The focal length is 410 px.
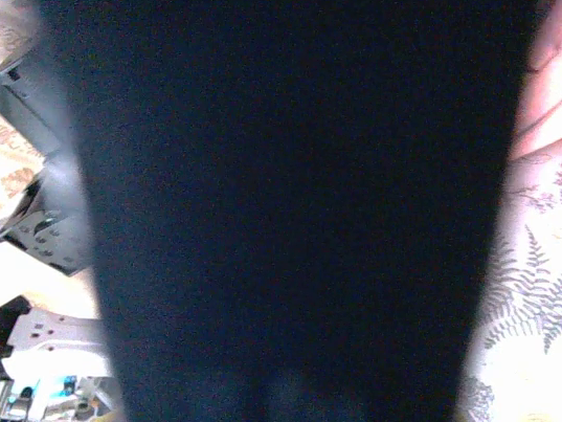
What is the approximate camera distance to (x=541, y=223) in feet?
1.01

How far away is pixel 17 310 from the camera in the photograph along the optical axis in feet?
1.35

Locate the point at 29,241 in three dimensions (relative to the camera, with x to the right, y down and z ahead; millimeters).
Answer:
(-159, 19, 252)

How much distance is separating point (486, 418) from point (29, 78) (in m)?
0.36

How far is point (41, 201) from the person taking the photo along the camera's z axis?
0.25 meters

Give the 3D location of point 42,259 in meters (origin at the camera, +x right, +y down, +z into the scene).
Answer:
(-0.156, 0.031, 0.260)

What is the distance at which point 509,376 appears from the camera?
0.29 metres

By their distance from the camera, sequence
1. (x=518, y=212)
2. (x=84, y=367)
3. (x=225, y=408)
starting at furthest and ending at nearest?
(x=84, y=367) → (x=518, y=212) → (x=225, y=408)

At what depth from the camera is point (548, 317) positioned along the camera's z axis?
0.917 ft

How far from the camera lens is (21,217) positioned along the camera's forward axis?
0.827 ft

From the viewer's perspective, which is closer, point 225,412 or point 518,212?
point 225,412

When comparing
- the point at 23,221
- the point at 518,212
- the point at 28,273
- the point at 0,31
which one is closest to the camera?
the point at 23,221

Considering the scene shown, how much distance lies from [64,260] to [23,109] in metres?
0.10

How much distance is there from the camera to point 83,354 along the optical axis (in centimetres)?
41.2

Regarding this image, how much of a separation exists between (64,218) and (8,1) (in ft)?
1.70

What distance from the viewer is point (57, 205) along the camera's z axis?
0.811 feet

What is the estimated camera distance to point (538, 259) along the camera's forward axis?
0.984 feet

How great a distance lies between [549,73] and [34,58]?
0.29m

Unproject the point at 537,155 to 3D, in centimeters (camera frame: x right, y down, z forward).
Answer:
(20.4, -4.4, 32.9)

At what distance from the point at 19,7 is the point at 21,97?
0.51 m

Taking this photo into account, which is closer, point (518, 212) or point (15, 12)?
point (518, 212)

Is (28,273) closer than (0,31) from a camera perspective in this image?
Yes
